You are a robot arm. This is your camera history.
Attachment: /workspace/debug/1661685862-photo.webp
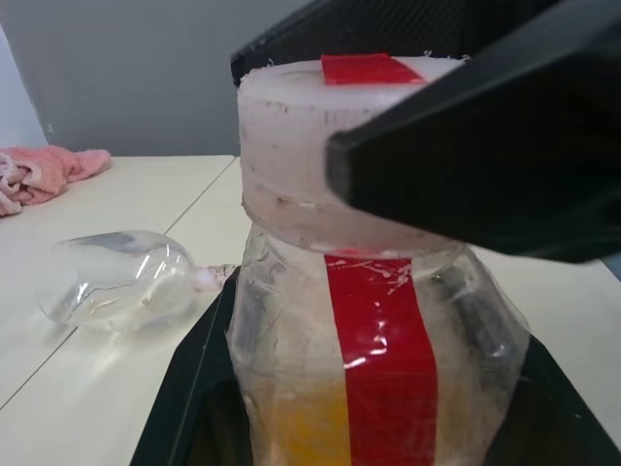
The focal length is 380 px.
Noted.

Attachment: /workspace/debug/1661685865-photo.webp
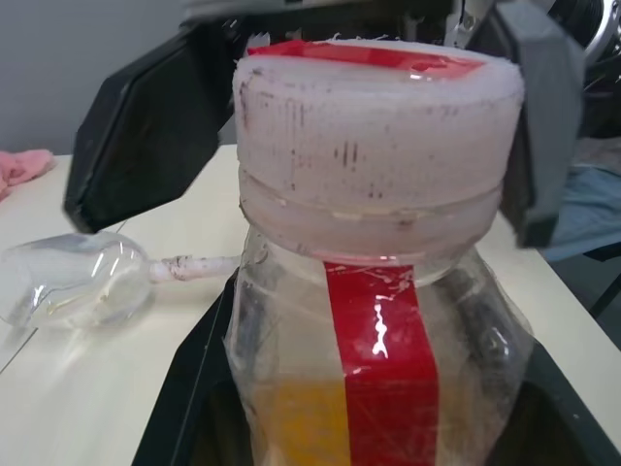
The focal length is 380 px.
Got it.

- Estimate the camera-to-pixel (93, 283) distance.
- ~271 millimetres
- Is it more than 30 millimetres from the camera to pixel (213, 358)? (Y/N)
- Y
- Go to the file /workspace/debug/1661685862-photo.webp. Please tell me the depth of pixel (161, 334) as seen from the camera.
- ~262 millimetres
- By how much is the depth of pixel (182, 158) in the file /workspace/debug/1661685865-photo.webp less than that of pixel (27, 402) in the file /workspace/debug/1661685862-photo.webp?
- 139 millimetres
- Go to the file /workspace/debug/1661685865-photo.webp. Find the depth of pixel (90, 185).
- ~62 millimetres
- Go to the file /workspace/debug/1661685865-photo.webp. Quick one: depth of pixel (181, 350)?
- ~66 millimetres
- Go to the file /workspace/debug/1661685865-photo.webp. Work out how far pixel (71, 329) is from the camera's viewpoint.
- ~278 millimetres
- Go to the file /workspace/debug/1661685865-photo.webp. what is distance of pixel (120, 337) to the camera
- ~267 millimetres
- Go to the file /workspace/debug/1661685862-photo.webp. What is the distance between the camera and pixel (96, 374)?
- ~237 millimetres
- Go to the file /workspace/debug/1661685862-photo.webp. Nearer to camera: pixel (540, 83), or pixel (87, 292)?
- pixel (540, 83)
